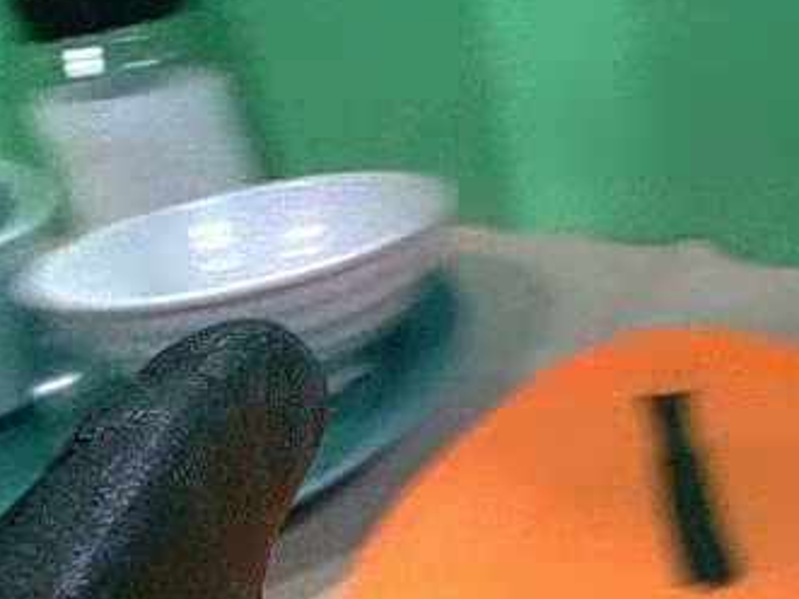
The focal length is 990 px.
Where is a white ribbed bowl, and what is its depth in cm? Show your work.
Pixel: (346, 293)
Edges: (13, 289), (430, 269)
Size in the image = sqrt((430 - 13)^2 + (289 - 269)^2) = 417 px
Physical size ≈ 13.1 cm
Distance = focal length * physical size / size in the image = 990 * 13.1 / 417 = 31.1 cm
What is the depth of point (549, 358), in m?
0.374
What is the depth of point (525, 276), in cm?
43.1
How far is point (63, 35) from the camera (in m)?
0.417
